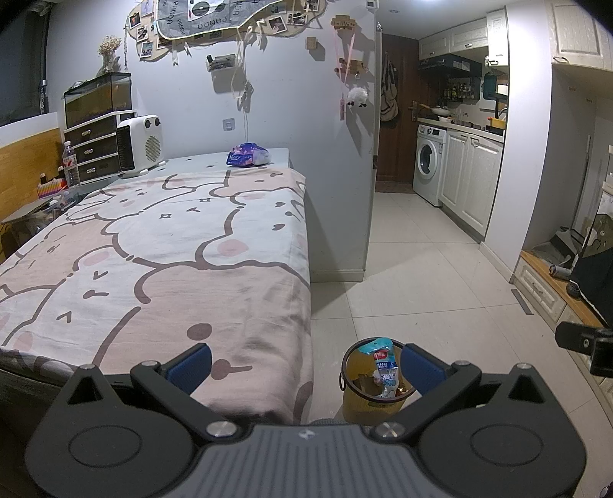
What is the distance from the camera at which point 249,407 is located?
0.178 meters

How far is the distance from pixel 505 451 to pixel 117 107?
1.436m

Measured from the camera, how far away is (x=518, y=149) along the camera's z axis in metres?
1.323

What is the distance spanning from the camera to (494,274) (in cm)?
167.0

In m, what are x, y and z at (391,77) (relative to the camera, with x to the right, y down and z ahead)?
(0.992, -2.349, 2.598)

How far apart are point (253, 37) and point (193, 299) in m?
1.237

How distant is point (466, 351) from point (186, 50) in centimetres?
189.2

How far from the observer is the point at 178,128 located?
1110mm

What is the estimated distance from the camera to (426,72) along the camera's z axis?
8.372 feet

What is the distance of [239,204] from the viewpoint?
20.99 inches

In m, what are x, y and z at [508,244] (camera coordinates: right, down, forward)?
(1.387, -0.243, 1.586)

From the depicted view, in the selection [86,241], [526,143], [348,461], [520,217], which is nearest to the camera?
[348,461]

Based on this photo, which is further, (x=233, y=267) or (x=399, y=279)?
(x=399, y=279)

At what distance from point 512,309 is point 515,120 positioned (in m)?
1.232

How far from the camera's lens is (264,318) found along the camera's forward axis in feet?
0.843

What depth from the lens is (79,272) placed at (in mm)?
334

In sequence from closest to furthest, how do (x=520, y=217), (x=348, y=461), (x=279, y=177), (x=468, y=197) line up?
(x=348, y=461)
(x=279, y=177)
(x=520, y=217)
(x=468, y=197)

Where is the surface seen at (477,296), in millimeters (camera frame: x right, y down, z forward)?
(1025, 99, 1488)

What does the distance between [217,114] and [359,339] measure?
3.965ft

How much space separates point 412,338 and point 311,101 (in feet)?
3.824

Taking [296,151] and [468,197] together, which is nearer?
[296,151]

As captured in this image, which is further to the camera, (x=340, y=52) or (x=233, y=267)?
(x=340, y=52)

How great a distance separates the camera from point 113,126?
0.875 meters
